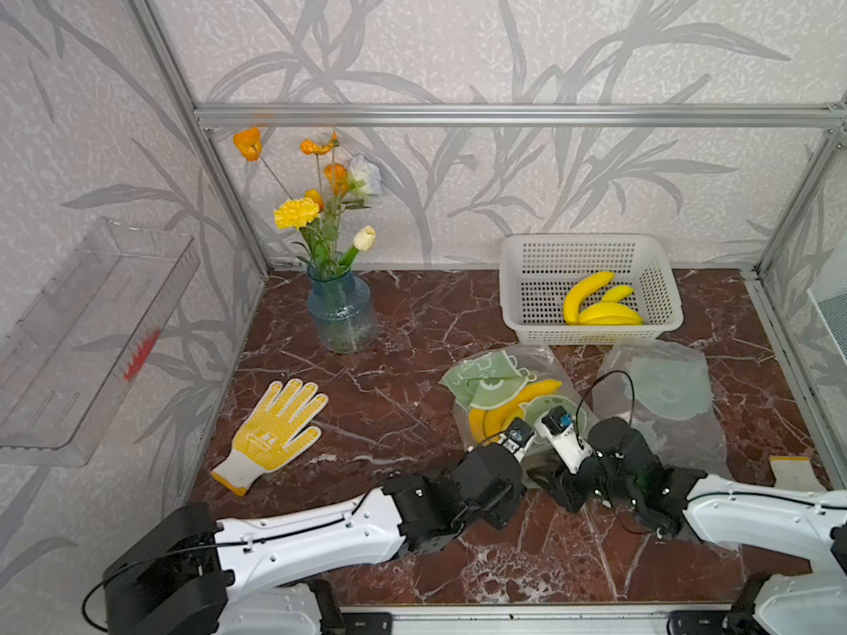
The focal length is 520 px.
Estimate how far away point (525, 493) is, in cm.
71.8
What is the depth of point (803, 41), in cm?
88.6
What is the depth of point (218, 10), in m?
0.837
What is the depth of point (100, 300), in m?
0.749
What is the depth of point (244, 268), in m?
1.203
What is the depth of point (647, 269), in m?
1.155
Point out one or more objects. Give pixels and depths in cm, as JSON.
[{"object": "yellow work glove", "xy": [277, 431], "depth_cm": 95.9}, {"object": "blue glass vase", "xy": [343, 312], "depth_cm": 100.3}, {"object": "artificial flower bouquet", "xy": [328, 246], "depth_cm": 97.4}, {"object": "white plastic basket", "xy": [540, 270], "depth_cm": 120.0}]
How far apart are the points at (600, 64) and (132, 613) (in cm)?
97.4
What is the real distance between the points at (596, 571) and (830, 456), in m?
0.506
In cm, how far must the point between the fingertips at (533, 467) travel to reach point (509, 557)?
14.2
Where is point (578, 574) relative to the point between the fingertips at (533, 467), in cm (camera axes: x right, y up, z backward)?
6.7, -15.5, 4.1
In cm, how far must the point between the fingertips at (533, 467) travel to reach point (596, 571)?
18.3
